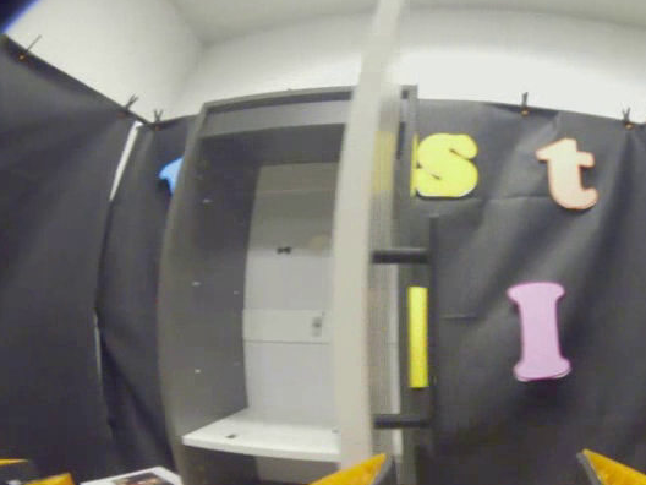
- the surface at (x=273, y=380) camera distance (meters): 0.830
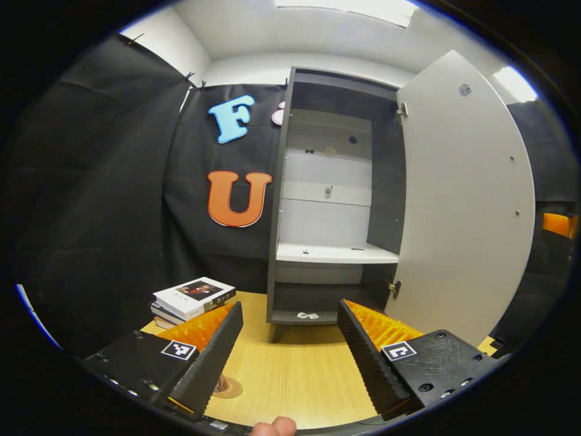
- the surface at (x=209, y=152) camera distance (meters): 0.859
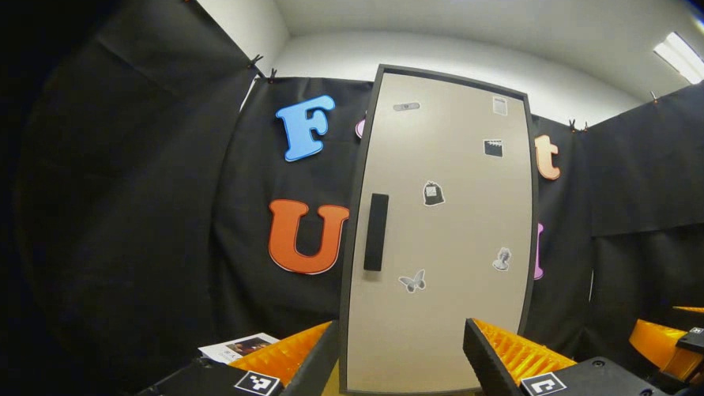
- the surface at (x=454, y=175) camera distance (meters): 0.447
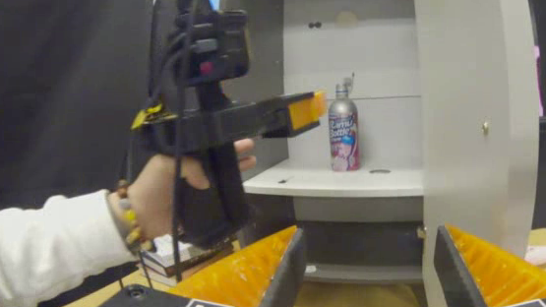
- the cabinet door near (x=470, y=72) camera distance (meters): 0.154
